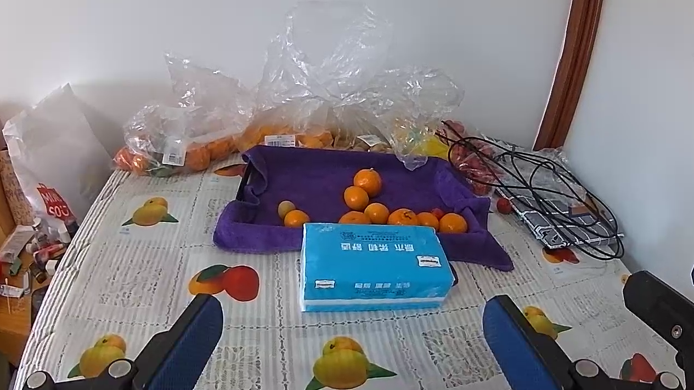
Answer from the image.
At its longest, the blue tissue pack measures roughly 15.7 centimetres.
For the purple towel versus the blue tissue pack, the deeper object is the purple towel.
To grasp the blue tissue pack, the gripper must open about 9.4 centimetres.
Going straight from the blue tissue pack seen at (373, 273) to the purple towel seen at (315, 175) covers 26.8 centimetres.
